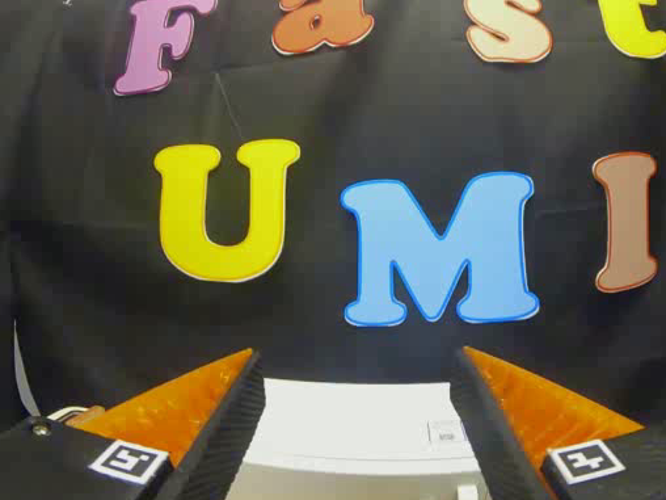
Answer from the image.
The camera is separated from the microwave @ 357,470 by 0.400 meters.
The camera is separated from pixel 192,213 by 0.790 meters.
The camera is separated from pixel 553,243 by 0.665 meters.
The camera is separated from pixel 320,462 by 0.418 meters.
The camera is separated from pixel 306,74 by 0.768 meters.
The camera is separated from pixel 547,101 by 0.668 meters.
